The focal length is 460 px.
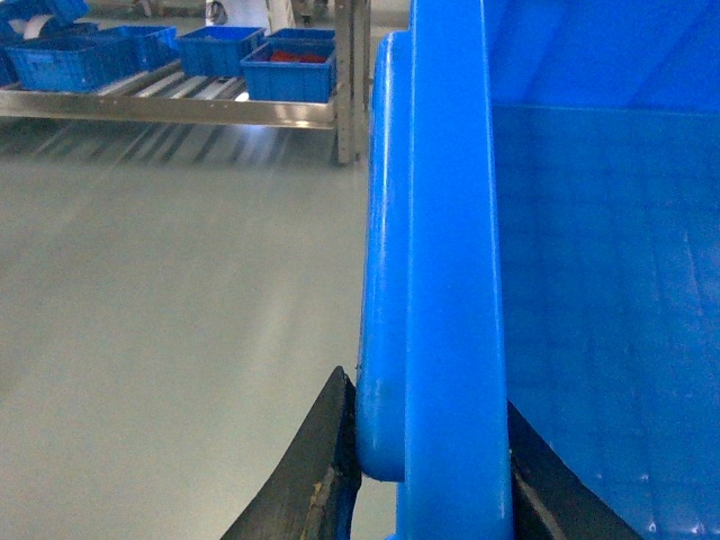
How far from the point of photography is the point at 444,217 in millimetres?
76

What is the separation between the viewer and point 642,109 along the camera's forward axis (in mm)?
278

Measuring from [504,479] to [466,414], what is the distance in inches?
0.40

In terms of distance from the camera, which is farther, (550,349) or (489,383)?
(550,349)

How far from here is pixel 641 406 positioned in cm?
22.4

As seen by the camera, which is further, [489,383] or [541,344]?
[541,344]

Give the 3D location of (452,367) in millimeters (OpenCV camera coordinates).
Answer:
(13, 13, 70)

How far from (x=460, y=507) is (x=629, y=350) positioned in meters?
0.209

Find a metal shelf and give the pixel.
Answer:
(170,107)

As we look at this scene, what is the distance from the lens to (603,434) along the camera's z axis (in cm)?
21.8

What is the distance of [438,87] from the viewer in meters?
0.085

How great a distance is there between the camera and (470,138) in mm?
81

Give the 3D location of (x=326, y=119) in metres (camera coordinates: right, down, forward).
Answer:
(-0.163, -0.597, 1.684)

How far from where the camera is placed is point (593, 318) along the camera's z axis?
0.782ft

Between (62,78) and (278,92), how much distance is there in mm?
854

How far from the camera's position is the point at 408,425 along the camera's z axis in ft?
0.226

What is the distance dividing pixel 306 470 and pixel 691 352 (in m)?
0.243

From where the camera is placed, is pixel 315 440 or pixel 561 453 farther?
pixel 561 453
